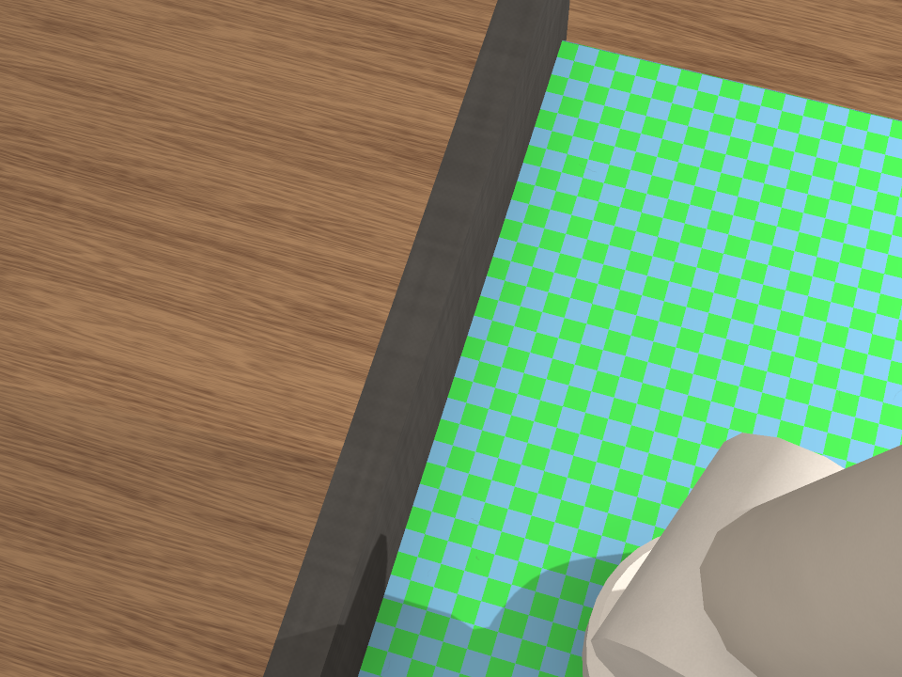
<question>Looking at this photo, what's the depth of point <230, 511>? Report lengths in m. Digits only.</question>
<answer>1.59</answer>
<question>What's the distance from my viewpoint to point <246, 144>? Report lengths in m. Digits only.</question>
<answer>1.78</answer>
<question>At what distance from the camera does point <858, 409> appear? Report lengths in m. Digits only.</question>
<answer>0.65</answer>
<question>What's the depth to point <611, 631>? Report lengths in m. Digits only.</question>
<answer>0.46</answer>
<question>Which of point <210, 39> or point <84, 538> is the shorter distance from the camera?</question>
<answer>point <84, 538></answer>
